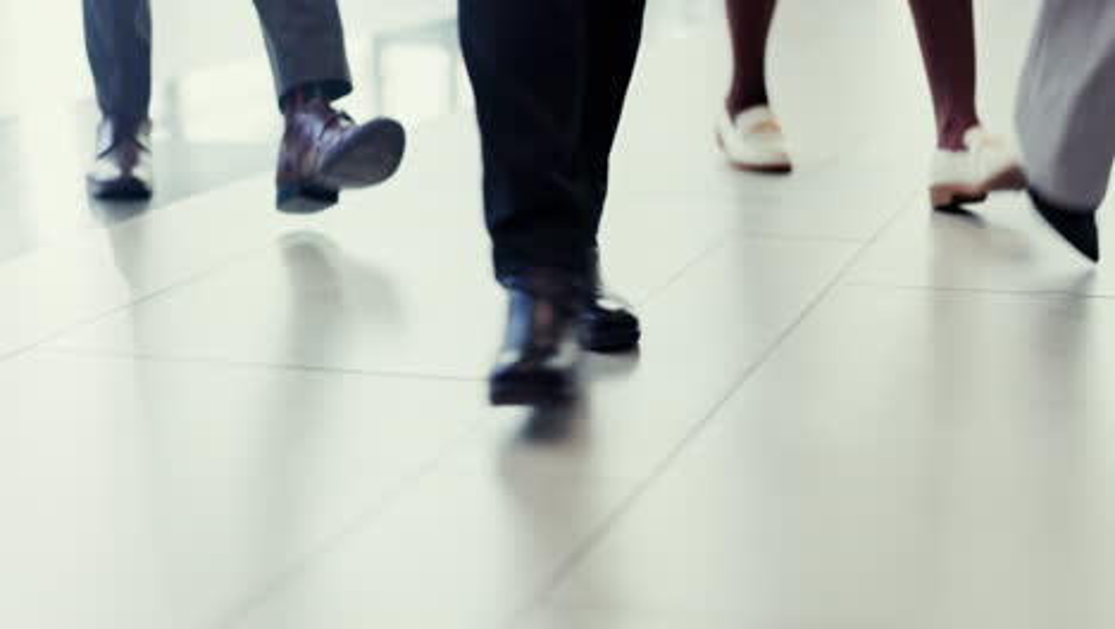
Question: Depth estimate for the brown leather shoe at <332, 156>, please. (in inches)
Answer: Around 183.2 in.

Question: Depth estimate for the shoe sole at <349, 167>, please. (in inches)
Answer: Around 183.4 in.

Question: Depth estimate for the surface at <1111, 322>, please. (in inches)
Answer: Around 161.1 in.

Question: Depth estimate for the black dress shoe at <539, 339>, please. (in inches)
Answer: Around 147.1 in.

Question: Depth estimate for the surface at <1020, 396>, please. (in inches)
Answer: Around 148.7 in.

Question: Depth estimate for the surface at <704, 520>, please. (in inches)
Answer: Around 134.1 in.

